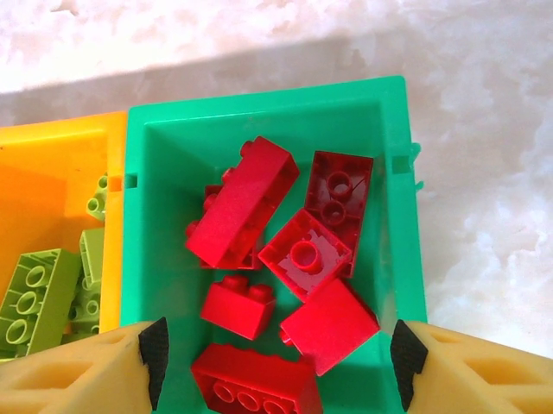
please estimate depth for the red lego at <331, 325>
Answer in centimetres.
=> 16.5 centimetres
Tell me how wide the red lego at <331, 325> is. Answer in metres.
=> 0.039 metres
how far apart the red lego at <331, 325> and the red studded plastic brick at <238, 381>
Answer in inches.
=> 2.1 inches
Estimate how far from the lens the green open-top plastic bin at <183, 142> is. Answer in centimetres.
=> 16.8 centimetres
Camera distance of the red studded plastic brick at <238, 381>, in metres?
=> 0.163 metres
